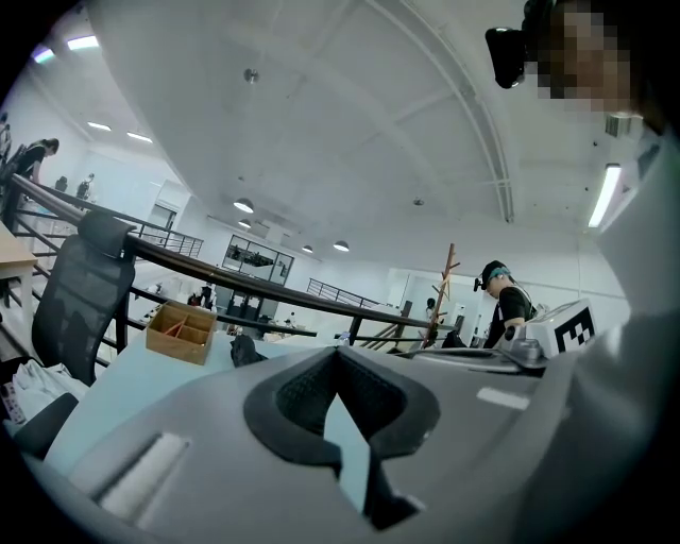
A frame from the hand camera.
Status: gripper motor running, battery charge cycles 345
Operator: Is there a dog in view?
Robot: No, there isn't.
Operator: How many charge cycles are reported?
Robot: The battery reports 345 charge cycles.
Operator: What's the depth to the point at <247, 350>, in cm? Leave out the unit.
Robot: 46
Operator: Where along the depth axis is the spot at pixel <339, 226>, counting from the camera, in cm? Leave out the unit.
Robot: 542
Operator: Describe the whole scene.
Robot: Grey gripper parts with dark, ridged fingers fill the foreground, above a pale table with a divided brown box on it. Behind it are a black mesh chair, a dark railing and a person in a cap and dark top. The large white room has ceiling lights, and part of another person with a blurred face is at the top right.
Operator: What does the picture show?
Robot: A fisheye view from a gripper camera shows a bright indoor workspace with a table, a dark railing, an office chair and a few people.
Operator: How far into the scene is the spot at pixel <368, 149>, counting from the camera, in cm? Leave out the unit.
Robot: 245
